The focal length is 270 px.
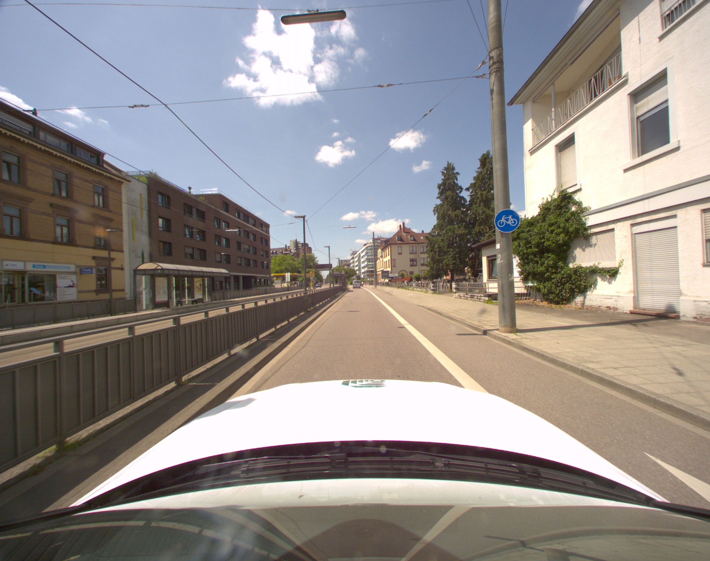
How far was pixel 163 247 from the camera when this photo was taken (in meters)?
32.1

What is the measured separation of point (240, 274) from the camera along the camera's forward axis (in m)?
52.0

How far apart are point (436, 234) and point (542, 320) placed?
89.4 feet

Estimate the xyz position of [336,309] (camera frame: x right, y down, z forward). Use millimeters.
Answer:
(-1287, 1653, 14421)

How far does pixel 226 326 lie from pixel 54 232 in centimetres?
2663

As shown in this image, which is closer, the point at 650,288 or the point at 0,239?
the point at 650,288

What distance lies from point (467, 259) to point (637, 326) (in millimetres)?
25940

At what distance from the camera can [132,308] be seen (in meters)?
16.1

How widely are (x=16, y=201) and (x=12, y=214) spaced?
0.93 meters

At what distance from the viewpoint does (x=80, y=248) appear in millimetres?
22486

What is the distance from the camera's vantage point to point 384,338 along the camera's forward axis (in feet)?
22.6

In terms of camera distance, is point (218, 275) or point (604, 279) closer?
point (604, 279)

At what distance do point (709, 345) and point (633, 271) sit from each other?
428 cm

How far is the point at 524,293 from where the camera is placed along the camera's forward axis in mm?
13555

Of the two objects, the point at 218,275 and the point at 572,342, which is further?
the point at 218,275

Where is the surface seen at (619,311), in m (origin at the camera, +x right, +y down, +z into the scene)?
(8.39, 1.02, 8.58)

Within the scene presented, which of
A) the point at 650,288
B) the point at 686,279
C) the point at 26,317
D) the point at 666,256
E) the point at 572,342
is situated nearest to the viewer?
the point at 572,342

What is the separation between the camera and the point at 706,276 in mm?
6455

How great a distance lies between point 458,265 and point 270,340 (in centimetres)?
2843

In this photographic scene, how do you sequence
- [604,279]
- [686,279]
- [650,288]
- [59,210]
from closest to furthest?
[686,279], [650,288], [604,279], [59,210]

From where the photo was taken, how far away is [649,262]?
305 inches

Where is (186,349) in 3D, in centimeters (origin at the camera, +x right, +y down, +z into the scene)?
(-256, 103, 392)

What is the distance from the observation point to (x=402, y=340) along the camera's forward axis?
6.53 metres
